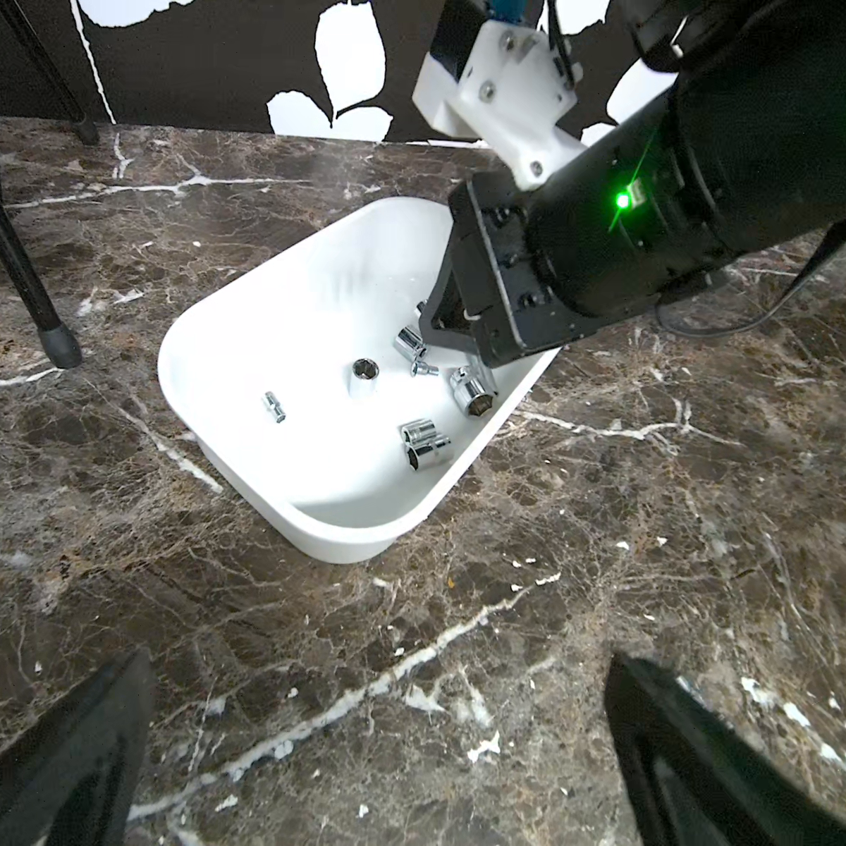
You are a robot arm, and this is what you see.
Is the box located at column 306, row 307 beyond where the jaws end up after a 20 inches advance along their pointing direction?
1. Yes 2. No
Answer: 2
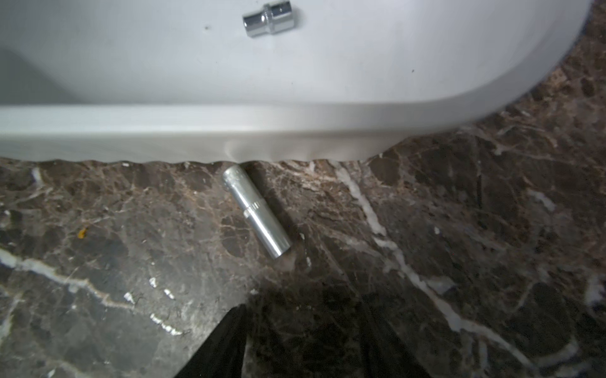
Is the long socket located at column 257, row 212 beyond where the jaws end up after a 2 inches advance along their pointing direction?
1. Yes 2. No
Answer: 2
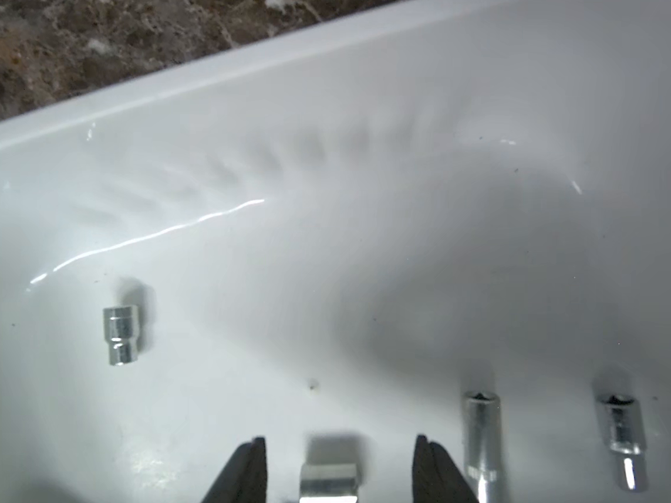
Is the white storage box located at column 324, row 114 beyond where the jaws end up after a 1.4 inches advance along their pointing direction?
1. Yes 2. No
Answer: 1
